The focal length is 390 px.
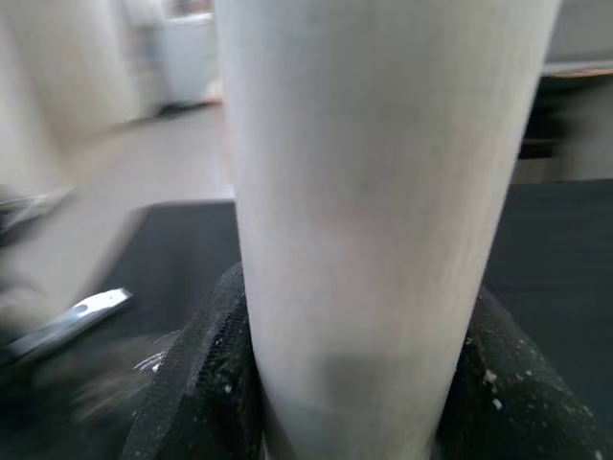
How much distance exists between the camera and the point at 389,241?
0.050 m

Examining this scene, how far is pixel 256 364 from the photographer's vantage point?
65 mm

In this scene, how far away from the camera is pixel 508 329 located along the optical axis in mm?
64

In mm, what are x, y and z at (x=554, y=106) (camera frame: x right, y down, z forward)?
(541, -260, 846)

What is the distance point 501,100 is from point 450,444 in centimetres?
5.6

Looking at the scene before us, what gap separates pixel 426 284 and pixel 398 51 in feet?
0.096

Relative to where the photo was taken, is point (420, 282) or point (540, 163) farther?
point (540, 163)

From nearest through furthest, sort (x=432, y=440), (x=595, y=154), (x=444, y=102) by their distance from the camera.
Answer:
(x=444, y=102)
(x=432, y=440)
(x=595, y=154)

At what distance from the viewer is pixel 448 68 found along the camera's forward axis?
44 millimetres

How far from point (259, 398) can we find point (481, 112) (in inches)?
2.20

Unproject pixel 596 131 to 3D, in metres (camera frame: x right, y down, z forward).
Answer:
(0.632, -0.205, 0.845)

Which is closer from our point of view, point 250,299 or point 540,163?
point 250,299

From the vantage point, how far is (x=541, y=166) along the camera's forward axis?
0.866m

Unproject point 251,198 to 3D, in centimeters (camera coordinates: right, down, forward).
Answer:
(-0.8, -0.4, 5.4)

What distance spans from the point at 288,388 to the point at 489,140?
4.6 centimetres

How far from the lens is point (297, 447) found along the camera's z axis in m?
0.065

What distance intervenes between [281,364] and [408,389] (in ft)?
0.063

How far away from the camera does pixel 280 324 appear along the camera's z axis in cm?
5.6

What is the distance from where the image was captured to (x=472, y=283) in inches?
2.20

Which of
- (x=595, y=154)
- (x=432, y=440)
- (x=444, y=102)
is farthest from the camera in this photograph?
(x=595, y=154)

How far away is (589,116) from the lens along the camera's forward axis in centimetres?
84.9

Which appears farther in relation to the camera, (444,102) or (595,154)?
(595,154)
